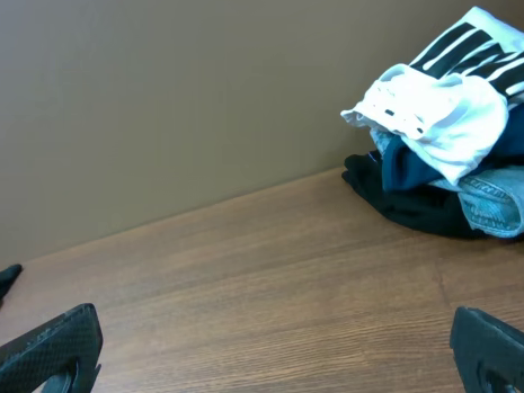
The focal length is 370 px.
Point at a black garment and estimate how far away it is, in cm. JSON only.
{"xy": [424, 207], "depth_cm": 37.5}
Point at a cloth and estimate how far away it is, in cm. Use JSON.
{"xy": [518, 199], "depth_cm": 30.3}
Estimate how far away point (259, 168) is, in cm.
63.5
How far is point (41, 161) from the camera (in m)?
0.639
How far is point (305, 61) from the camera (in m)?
0.544
